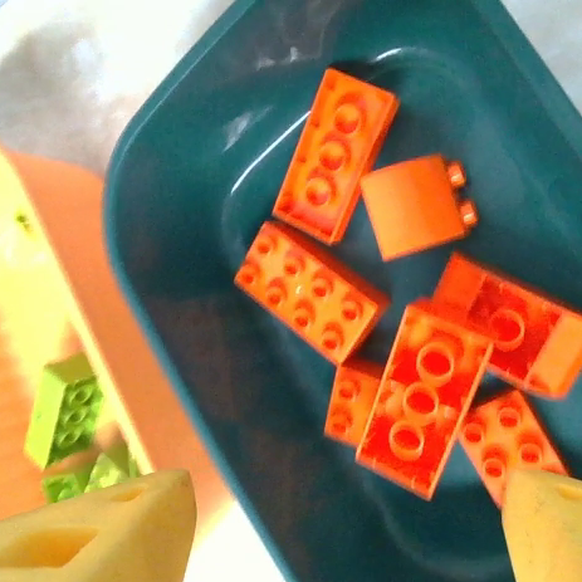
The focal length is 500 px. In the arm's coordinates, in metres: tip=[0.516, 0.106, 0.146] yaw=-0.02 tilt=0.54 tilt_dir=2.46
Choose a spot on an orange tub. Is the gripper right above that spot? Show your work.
Orange tub: at (19, 327)
Where the gripper would land: (452, 380)
Gap right in the picture ≈ -0.292 m
Gap up in the picture ≈ -0.006 m, after correcting for the viewing angle (in raw pixels, the point is above the landing spot)
Picture right, in the arm's axes = (cos(yaw), sin(yaw)) = (cos(-0.02), sin(-0.02)) = (1.000, -0.020)
Picture up, in the arm's axes = (-sin(yaw), cos(yaw)) = (0.020, 1.000)
Move = gap right × picture right + gap up × picture up = -0.292 × (1.000, -0.020) + (-0.006) × (0.020, 1.000) = (-0.292, 0.000) m
Goal = tip + move = (0.516, 0.106) + (-0.292, 0.000) = (0.224, 0.106) m
Length of the move = √((-0.292)² + 0.000²) = 0.292 m
Lined up (within 0.02 m)? 0.292 ≥ 0.02, so no
